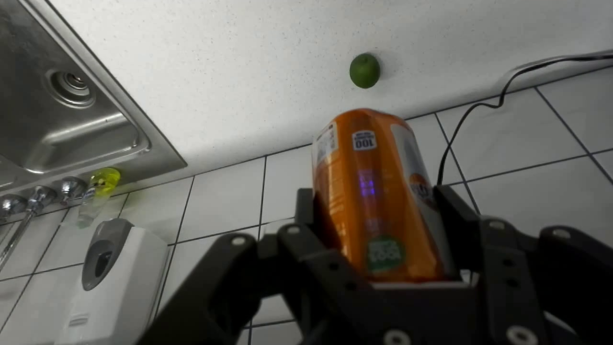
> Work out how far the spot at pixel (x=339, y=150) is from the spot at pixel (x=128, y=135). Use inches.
Straight line: 34 in.
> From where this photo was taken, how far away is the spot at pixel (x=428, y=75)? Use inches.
Depth: 28 in.
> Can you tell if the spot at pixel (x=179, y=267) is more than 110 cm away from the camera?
no
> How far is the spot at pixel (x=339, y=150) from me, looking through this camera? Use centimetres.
That's 16 cm.
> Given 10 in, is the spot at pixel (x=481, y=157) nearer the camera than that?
no
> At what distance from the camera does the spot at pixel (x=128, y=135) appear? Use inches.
I'd estimate 34 in.
